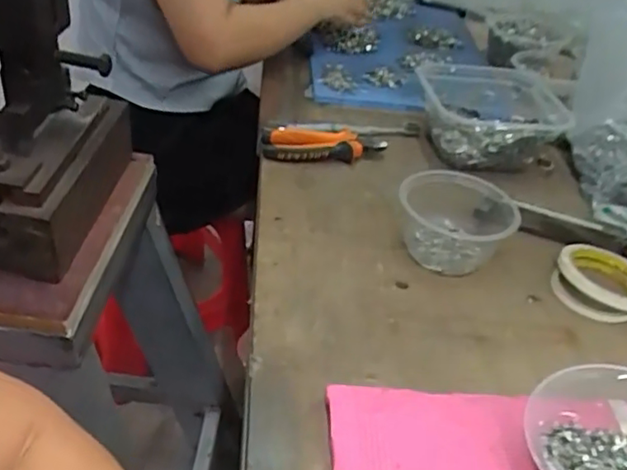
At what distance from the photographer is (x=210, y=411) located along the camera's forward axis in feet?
3.492

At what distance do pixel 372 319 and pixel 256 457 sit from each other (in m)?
0.161

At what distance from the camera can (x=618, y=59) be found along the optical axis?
0.728 meters

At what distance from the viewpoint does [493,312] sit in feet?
1.830

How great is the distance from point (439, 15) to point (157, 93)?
65.2 centimetres

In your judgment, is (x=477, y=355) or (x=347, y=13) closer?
(x=477, y=355)

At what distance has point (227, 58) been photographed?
833 mm

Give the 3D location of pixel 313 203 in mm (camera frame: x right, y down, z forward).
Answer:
(0, -34, 663)

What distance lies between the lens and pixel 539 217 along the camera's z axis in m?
0.644

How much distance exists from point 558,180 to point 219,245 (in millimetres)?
887

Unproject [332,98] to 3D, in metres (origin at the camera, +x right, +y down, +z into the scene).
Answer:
(0.028, -0.195, 0.871)

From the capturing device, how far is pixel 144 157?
0.748 m

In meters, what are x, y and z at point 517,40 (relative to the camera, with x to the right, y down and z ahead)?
(0.344, -0.327, 1.032)

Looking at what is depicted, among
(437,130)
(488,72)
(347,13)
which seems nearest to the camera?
(437,130)

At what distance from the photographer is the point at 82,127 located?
618 millimetres

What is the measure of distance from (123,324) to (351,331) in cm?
57.8

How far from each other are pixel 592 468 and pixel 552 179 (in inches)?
17.26

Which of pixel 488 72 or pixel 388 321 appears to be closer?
pixel 388 321

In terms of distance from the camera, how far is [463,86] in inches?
33.71

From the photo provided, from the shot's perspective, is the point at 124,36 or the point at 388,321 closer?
the point at 388,321

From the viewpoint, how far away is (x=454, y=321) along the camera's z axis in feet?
1.793

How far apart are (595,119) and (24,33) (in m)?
0.638

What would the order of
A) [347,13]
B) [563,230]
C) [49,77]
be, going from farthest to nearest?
[347,13] → [563,230] → [49,77]
